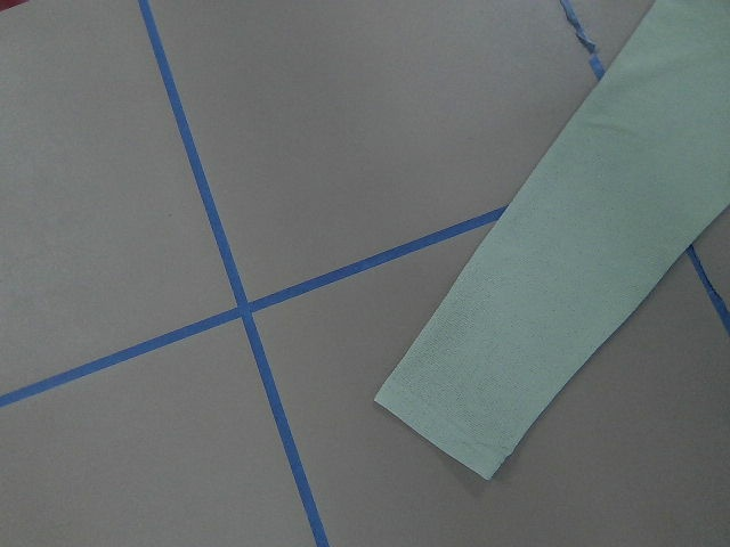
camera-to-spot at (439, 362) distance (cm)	47.0
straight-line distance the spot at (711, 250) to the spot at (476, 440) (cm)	27.4
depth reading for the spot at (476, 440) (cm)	45.6
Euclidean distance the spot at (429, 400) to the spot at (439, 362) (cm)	3.4
